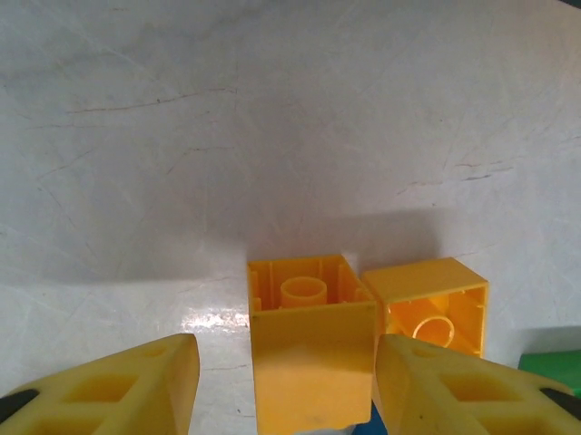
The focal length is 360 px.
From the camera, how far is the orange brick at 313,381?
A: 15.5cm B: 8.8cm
B: 8.8cm
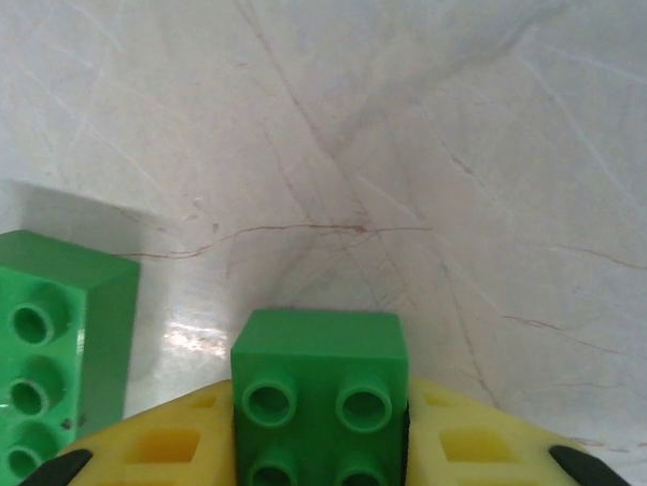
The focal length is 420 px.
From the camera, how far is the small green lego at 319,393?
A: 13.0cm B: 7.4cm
B: 7.4cm
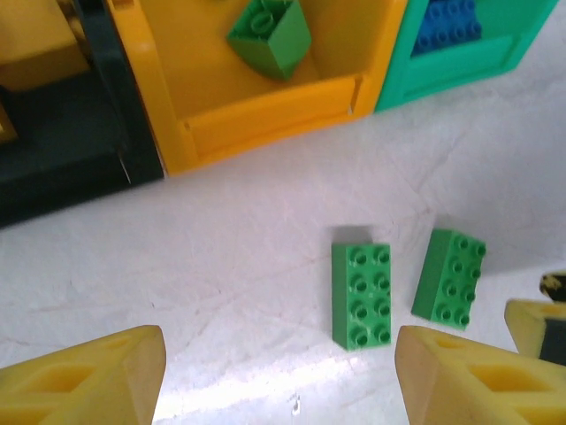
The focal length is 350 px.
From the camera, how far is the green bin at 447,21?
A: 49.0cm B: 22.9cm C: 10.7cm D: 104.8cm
B: 22.9cm
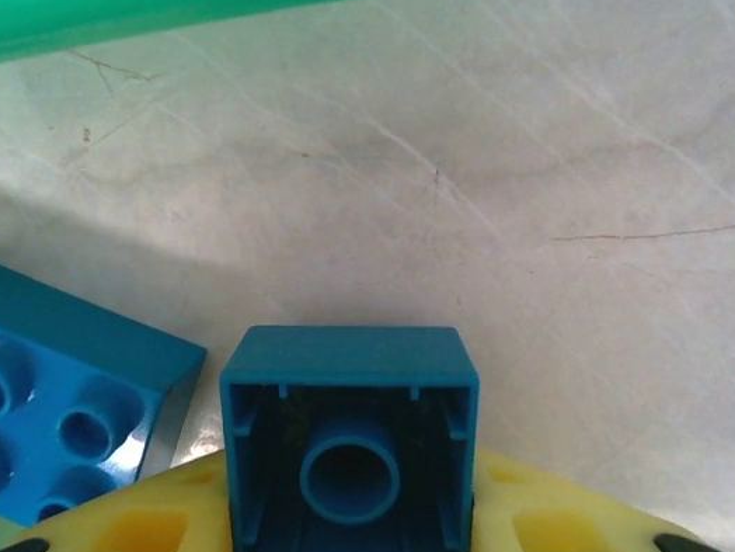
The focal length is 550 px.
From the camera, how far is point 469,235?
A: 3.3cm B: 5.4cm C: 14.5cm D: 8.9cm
D: 8.9cm
